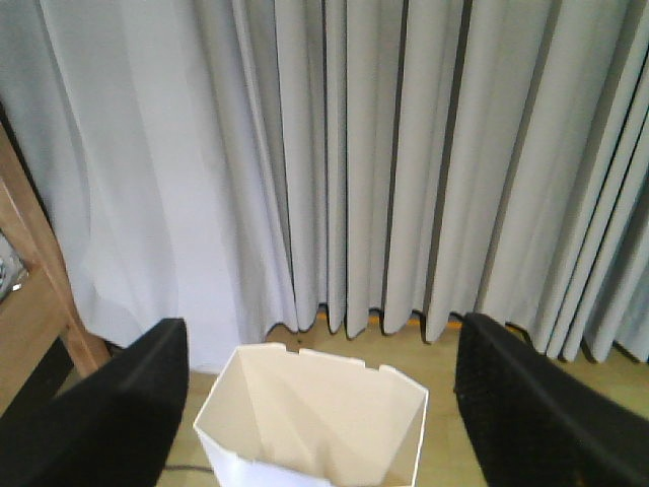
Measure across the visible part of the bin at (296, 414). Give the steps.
Physical size ≈ 33.0 cm
Endpoints: (198, 414), (425, 414)
Apparent size = 425 - 198 = 227 px
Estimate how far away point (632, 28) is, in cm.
86.4
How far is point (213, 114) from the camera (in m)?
0.962
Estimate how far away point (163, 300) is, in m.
1.158
